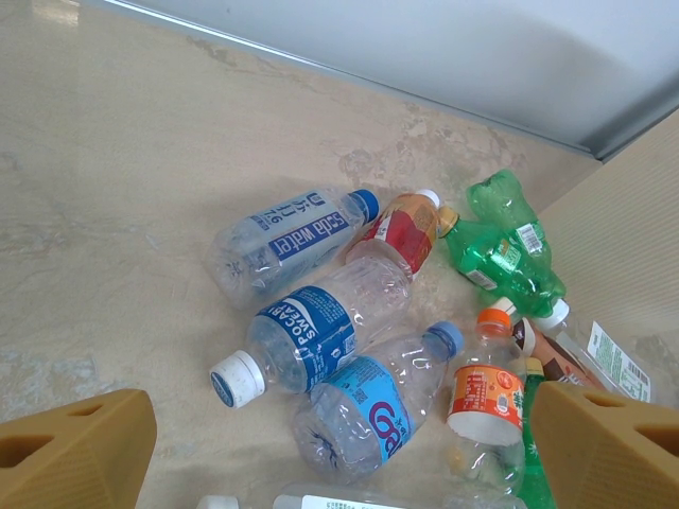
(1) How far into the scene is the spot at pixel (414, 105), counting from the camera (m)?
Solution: 0.589 m.
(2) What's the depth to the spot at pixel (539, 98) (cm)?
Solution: 78.1 cm.
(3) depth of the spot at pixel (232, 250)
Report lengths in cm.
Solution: 28.8 cm.
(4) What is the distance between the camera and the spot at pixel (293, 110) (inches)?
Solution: 18.0 in.
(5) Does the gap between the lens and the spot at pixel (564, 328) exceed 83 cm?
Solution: No.
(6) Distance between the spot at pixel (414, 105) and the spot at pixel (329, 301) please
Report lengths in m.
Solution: 0.408 m.
